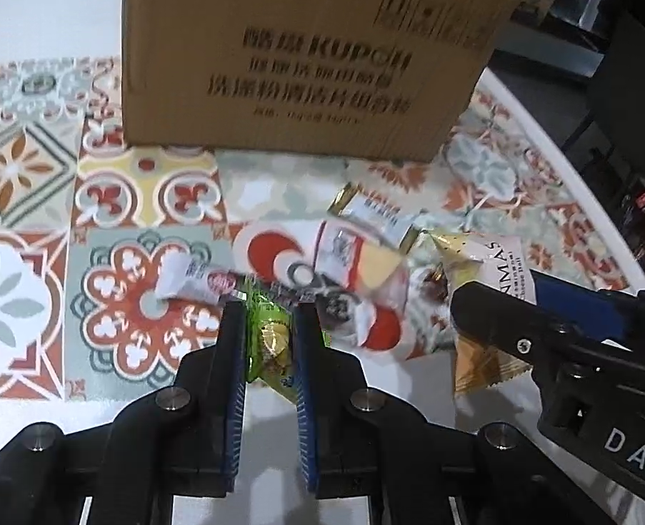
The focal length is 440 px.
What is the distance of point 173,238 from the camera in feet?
0.758

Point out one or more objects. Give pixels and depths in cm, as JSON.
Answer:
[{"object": "small green foil-wrapped candy", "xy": [268, 341], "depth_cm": 12.0}]

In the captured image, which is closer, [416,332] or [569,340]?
[569,340]

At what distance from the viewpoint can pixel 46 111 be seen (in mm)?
257

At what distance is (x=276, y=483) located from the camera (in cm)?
17.6

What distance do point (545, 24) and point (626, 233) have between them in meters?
2.281

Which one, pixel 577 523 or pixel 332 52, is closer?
pixel 577 523

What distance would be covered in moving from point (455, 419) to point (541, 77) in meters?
2.971

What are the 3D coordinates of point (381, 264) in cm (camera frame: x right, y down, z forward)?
(3.4, 0.1, 25.0)

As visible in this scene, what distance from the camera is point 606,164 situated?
172.5cm

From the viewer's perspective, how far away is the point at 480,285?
15.6 centimetres

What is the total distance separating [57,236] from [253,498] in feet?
0.551

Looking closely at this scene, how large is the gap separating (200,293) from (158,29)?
0.452 feet

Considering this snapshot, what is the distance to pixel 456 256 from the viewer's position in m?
0.177

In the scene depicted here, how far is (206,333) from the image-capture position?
8.12 inches

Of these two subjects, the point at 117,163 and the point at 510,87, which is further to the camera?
the point at 510,87

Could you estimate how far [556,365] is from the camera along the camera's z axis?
11.2 centimetres

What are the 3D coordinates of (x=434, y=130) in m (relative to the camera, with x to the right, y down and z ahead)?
(0.083, -0.093, 0.301)
